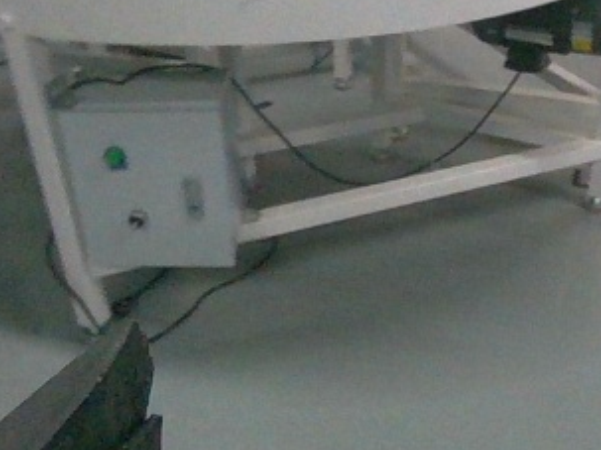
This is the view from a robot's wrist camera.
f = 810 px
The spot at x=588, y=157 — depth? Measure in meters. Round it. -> Approximately 1.7 m.
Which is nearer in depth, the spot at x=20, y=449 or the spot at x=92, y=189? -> The spot at x=20, y=449.
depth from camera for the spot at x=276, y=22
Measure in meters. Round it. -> Approximately 1.1 m.
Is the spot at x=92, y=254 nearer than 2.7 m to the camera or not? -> Yes.
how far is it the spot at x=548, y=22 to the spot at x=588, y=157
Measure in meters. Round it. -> Approximately 0.4 m.
